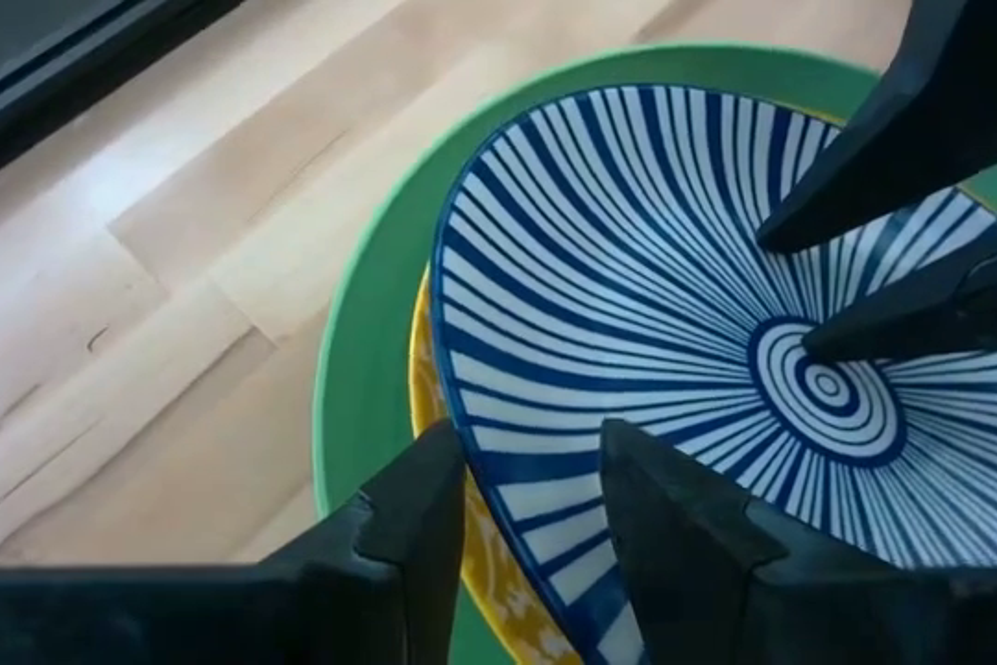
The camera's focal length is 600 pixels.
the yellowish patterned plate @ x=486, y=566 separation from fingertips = 3.1 cm
